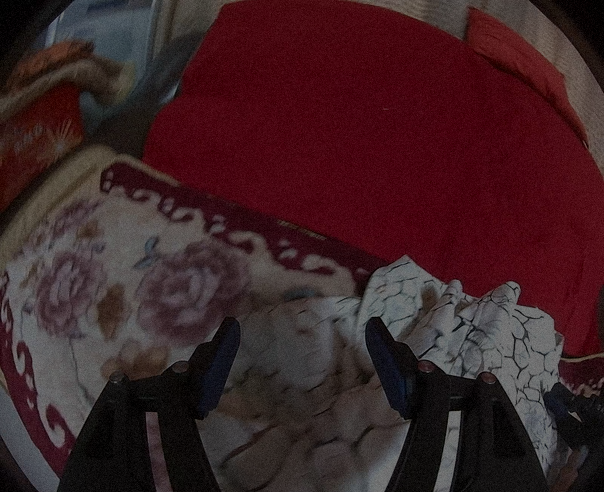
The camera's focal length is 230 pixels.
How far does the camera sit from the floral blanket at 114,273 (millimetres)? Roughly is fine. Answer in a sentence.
Seen from the camera, the floral blanket at 114,273 lies at a depth of 217mm.
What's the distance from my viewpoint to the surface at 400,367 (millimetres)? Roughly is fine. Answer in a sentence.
The camera is separated from the surface at 400,367 by 76mm.
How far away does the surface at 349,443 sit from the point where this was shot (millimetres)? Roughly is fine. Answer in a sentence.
In camera coordinates, the surface at 349,443 has a depth of 104mm.
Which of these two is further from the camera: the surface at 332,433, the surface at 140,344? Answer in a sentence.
Comparing how far the surface at 332,433 and the surface at 140,344 are from the camera, the farther is the surface at 140,344.
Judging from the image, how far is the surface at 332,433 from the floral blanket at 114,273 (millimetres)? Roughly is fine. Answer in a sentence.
The Euclidean distance from the surface at 332,433 to the floral blanket at 114,273 measures 283mm.
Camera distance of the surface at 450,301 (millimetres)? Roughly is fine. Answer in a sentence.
In this image, the depth of the surface at 450,301 is roughly 200mm.
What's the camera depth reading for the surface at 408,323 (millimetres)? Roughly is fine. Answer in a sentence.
From where the picture was taken, the surface at 408,323 is about 205mm away.
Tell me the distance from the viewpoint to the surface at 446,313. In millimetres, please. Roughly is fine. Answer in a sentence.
As far as I can tell, the surface at 446,313 is 187mm from the camera.
